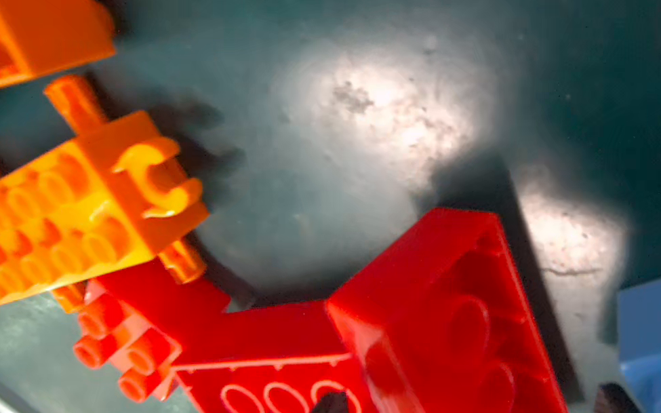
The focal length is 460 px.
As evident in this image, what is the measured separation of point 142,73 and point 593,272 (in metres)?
0.120

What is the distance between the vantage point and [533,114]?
8.1 centimetres

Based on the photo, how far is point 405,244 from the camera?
0.097 m

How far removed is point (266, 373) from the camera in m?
0.125

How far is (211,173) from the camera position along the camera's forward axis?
136mm

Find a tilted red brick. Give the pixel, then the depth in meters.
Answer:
(455, 356), 0.087 meters

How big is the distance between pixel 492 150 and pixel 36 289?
0.145 metres

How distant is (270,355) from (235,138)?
5.1 cm

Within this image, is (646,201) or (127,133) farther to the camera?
(127,133)

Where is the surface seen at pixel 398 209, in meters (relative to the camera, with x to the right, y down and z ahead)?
(0.017, 0.000, 0.109)

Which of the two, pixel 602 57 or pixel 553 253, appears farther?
pixel 553 253

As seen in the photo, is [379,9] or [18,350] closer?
[379,9]

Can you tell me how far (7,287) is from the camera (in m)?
0.171

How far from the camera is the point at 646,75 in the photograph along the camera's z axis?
6.7 centimetres

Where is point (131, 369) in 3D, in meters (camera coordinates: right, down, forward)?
(-0.055, 0.044, 0.161)

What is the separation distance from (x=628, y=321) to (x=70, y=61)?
130 millimetres

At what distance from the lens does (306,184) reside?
0.120m

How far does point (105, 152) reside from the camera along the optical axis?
0.128m
